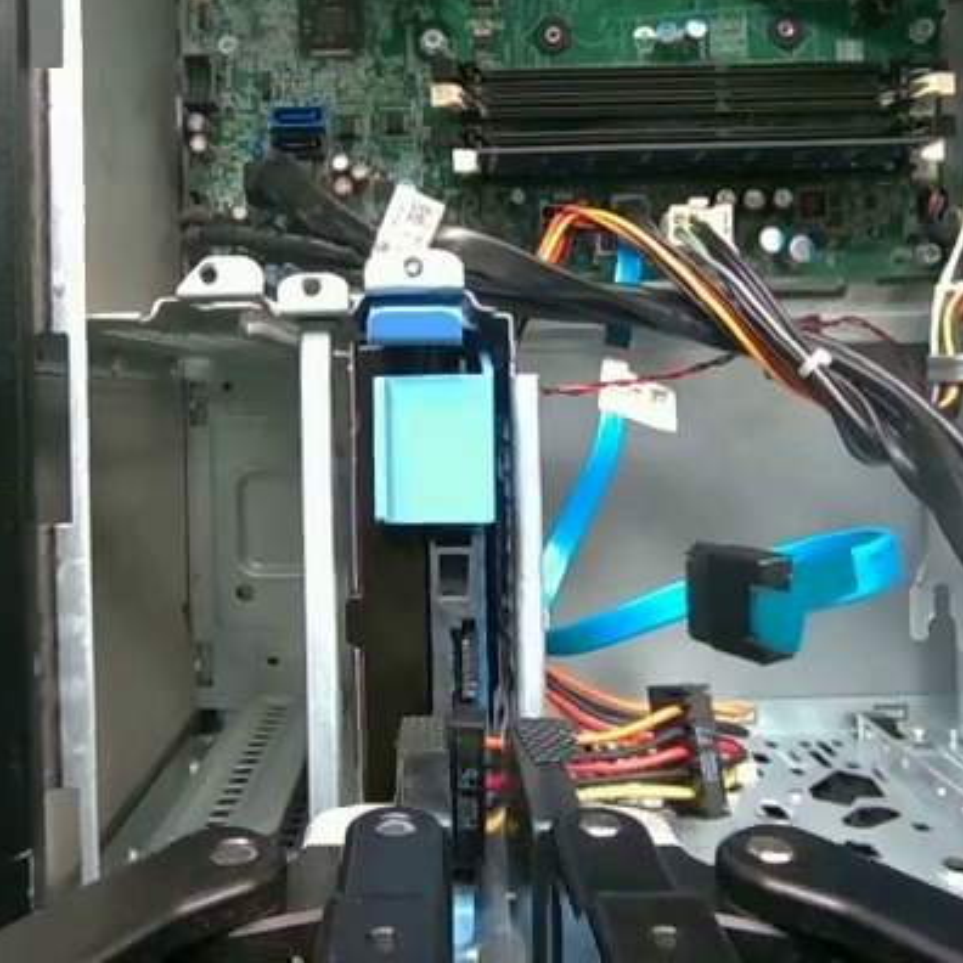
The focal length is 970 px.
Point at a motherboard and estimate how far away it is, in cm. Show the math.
Pixel: (502, 3)
Opposite edges: (183, 42), (939, 42)
Size in pixels = 939 - 183 = 756 px
Real size ≈ 24.3 cm
Distance = focal length × real size / size in pixels = 970 × 24.3 / 756 = 31.2 cm
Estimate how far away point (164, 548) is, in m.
0.290
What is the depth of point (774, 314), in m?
0.254
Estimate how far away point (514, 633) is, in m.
0.181
